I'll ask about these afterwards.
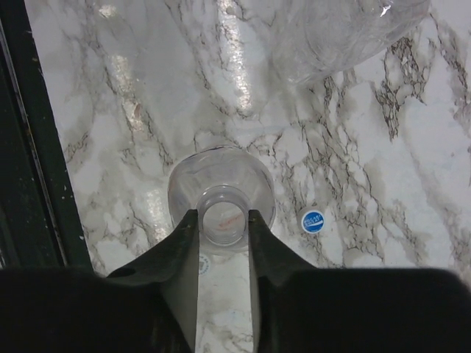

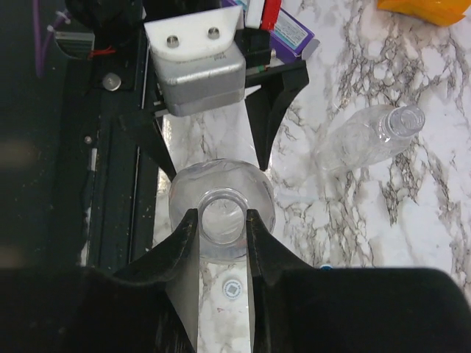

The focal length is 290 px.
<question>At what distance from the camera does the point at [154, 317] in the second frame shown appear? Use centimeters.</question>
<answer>6.1</answer>
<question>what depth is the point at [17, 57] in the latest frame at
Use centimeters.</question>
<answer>46.6</answer>
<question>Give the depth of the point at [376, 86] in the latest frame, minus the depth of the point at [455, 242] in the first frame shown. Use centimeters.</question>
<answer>11.8</answer>
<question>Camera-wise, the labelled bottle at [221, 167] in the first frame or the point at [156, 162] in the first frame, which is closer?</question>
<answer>labelled bottle at [221, 167] in the first frame</answer>
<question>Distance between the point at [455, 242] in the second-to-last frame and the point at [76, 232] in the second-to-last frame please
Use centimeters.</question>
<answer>47.3</answer>
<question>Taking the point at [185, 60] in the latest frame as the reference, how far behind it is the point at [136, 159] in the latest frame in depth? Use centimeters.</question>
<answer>32.9</answer>
